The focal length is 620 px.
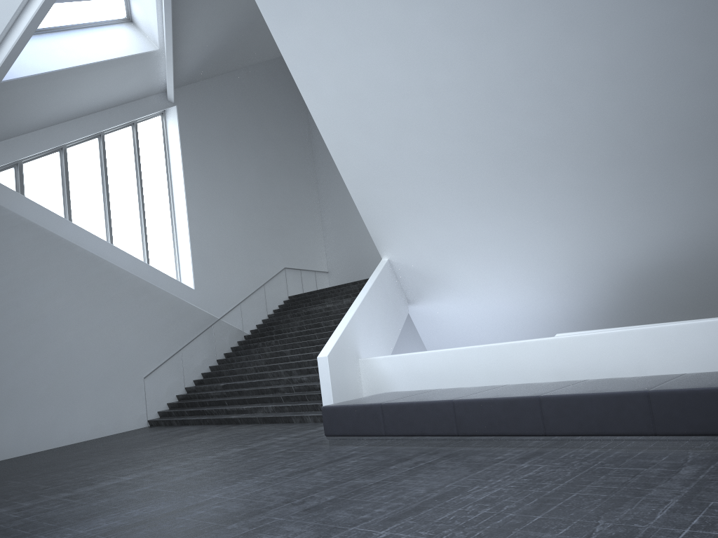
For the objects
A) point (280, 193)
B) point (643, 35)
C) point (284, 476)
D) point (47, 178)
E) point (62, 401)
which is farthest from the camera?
point (280, 193)

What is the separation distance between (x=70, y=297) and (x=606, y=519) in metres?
13.7

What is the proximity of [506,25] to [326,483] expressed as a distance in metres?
7.41

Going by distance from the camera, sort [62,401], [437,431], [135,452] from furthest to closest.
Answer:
[62,401] > [135,452] > [437,431]

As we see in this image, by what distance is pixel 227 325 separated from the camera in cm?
1996

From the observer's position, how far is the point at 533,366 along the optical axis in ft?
35.9

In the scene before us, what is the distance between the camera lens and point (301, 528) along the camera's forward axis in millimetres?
4917

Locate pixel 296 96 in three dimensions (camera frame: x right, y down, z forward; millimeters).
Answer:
(-2678, -7460, 26838)

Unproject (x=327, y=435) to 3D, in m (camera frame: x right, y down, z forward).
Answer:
(-0.46, 2.41, 9.00)

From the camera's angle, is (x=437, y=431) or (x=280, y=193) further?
(x=280, y=193)

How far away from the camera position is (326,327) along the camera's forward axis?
17.5m

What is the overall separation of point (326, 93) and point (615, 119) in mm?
5877

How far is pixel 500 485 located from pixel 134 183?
15.6 m

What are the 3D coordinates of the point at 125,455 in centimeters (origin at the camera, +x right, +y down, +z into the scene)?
(-408, 327, 1088)

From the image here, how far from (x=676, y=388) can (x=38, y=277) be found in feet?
43.5

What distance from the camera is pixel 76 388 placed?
14.6m

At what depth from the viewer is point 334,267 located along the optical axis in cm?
2640

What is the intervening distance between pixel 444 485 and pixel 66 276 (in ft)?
39.9

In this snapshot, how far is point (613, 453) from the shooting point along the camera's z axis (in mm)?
6113

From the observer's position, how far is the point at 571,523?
13.8ft

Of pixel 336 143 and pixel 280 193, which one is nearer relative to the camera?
pixel 336 143

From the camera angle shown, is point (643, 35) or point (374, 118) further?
point (374, 118)

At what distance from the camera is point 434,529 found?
14.6ft
